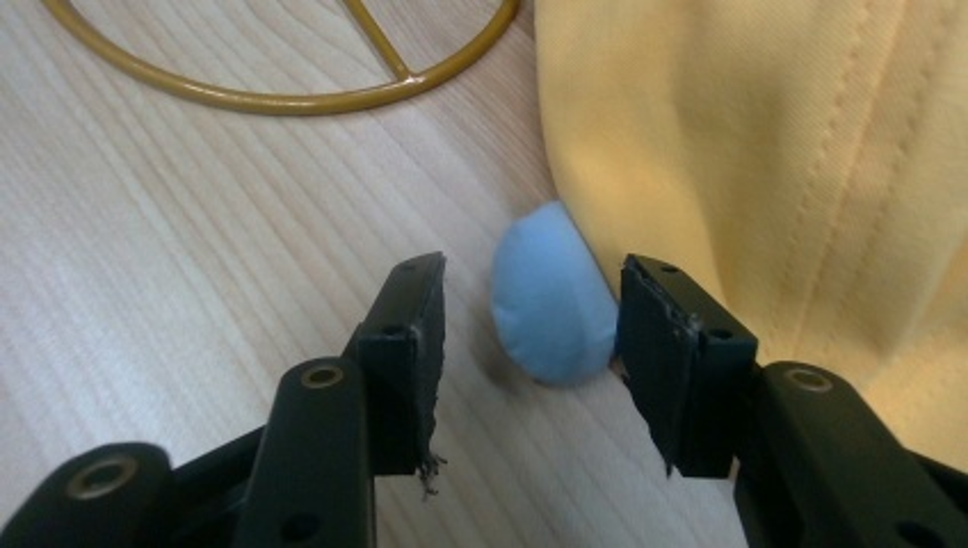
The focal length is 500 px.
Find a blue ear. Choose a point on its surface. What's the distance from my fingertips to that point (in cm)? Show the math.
Where the fingertips would meet: at (522, 302), depth ≈ 11.2 cm
Blue ear: at (553, 302), depth ≈ 11.7 cm
Forward = object depth − fingertip depth = 11.7 − 11.2 = 0.5 cm
Right of the fingertips ≈ 0.8 cm
Down from the fingertips ≈ 0.0 cm
Straight-line distance = √(forward² + right² + down²) = √(0.5² + 0.8² + 0.0²) = 0.9 cm
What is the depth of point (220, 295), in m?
0.122
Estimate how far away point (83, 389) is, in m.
0.110
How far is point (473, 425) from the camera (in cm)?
12.3
